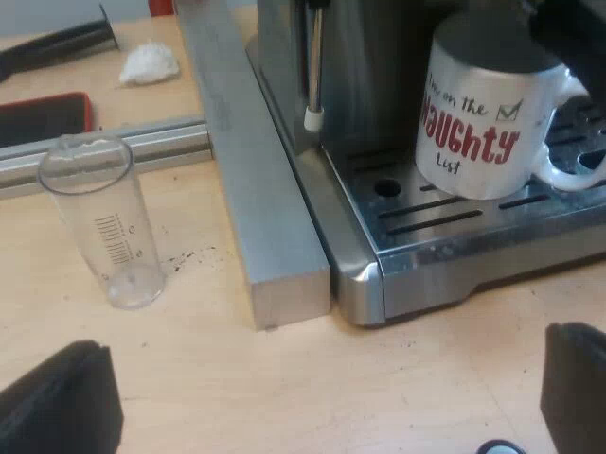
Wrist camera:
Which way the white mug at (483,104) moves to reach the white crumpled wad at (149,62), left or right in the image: left.
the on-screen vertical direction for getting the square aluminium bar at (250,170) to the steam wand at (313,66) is up
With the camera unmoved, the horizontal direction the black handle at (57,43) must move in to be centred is right.
